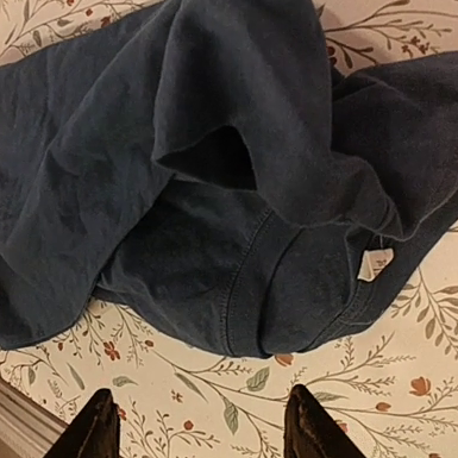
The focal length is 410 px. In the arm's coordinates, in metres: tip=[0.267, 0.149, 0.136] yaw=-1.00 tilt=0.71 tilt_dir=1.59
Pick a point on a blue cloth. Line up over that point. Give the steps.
Blue cloth: pixel (177, 163)
Where the gripper would land: (334, 288)
Error right in the image ≈ -0.041 m
Error up in the image ≈ 0.058 m
Image right, in the arm's axes = (cos(yaw), sin(yaw)) = (cos(-1.00), sin(-1.00)) = (0.540, -0.841)
Image up, in the arm's axes = (-sin(yaw), cos(yaw)) = (0.841, 0.540)
Move = error right × image right + error up × image up = -0.041 × (0.540, -0.841) + 0.058 × (0.841, 0.540) = (0.027, 0.066) m
New position = tip + move = (0.267, 0.149) + (0.027, 0.066) = (0.294, 0.215) m
Distance to move = √(0.027² + 0.066²) = 0.071 m
Lined up before the move (within 0.02 m)? 0.071 ≥ 0.02, so no
